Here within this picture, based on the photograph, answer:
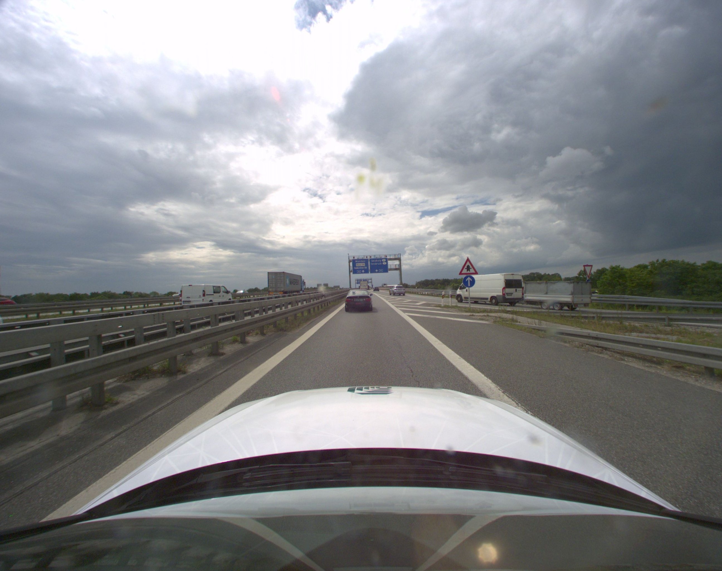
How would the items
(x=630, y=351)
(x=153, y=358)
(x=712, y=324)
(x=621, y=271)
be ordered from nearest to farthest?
1. (x=153, y=358)
2. (x=630, y=351)
3. (x=712, y=324)
4. (x=621, y=271)

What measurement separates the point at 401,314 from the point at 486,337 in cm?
700

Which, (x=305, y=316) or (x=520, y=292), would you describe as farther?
(x=520, y=292)

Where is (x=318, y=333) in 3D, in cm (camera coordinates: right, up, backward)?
(-160, -164, -912)

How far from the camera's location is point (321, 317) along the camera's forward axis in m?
14.2

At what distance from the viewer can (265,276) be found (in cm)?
3878

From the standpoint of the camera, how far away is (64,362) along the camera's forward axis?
142 inches

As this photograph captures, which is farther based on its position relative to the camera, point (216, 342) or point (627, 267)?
point (627, 267)

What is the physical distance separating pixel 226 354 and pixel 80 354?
2662mm

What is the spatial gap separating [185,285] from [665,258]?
83496 mm

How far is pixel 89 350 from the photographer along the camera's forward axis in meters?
4.09

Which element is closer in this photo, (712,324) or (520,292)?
(712,324)

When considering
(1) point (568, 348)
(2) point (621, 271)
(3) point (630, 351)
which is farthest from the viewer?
(2) point (621, 271)

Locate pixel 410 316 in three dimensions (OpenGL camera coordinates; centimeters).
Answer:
(217, -158, -1309)

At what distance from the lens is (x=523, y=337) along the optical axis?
750 centimetres

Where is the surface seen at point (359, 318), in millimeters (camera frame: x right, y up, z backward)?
(-314, -1646, -13163)

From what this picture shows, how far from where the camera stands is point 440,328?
9334 millimetres

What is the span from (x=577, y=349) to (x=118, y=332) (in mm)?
8398

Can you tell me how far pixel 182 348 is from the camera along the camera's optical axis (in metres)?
4.59

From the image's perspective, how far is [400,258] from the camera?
77399 mm

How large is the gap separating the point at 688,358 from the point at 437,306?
48.5ft

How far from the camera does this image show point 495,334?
7906 millimetres

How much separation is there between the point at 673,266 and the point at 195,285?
81839mm
